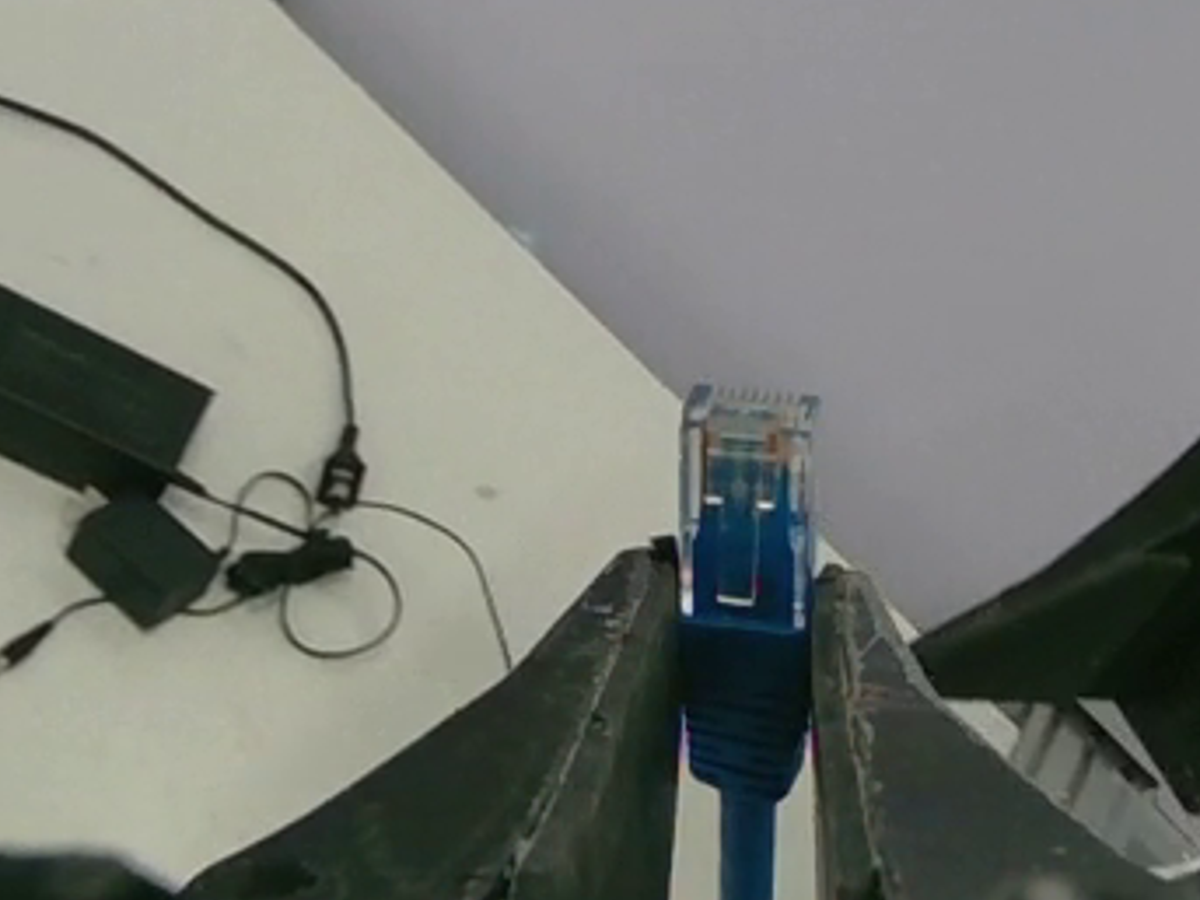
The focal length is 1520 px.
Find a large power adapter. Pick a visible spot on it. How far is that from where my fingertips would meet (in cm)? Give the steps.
Where the fingertips would meet: pixel (744, 590), depth ~ 14.9 cm
Large power adapter: pixel (36, 383), depth ~ 62.5 cm
Ahead = object depth - fingertip depth = 62.5 - 14.9 = 47.6 cm
Right of the fingertips ~ -31.0 cm
Down from the fingertips ~ -3.1 cm
Distance = sqrt(ahead**2 + right**2 + down**2) = sqrt(47.6**2 + (-31.0)**2 + (-3.1)**2) = 56.9 cm
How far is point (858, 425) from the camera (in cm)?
95.4
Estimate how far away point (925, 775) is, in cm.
9.0
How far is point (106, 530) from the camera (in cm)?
61.5
